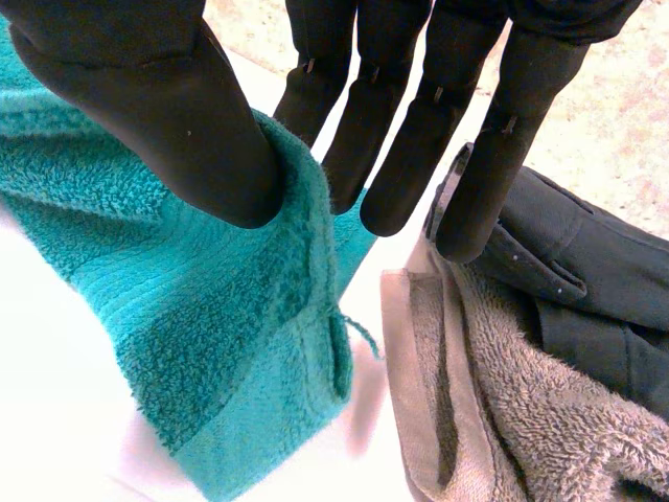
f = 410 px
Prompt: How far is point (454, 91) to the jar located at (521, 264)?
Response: not in view

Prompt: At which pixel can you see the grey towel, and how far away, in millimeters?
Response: (491, 409), 184 mm

